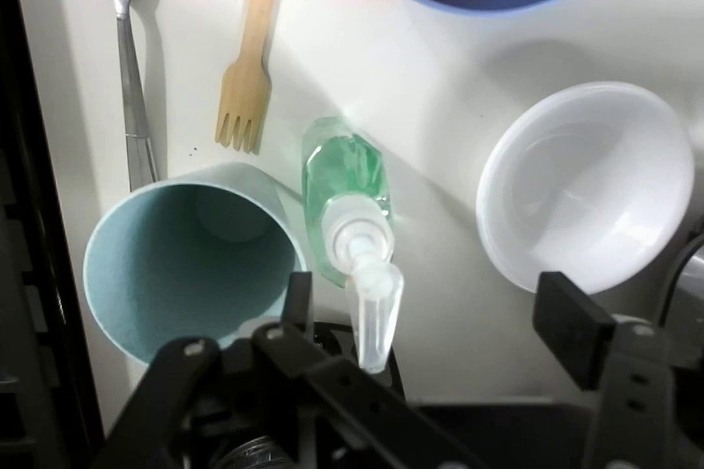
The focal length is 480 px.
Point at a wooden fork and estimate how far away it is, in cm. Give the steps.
Position in the image: (245, 85)
Endpoints: (224, 71), (267, 77)
Size in pixels = sqrt((267 - 224)^2 + (77 - 71)^2) = 43 px
Real size: about 2.5 cm
Distance from the camera = focal length * real size / size in pixels = 480 * 2.5 / 43 = 27.9 cm
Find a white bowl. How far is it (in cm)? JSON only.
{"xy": [586, 183], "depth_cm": 32.6}
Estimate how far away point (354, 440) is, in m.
0.08
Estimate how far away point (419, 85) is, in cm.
29.8
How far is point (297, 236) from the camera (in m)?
0.33
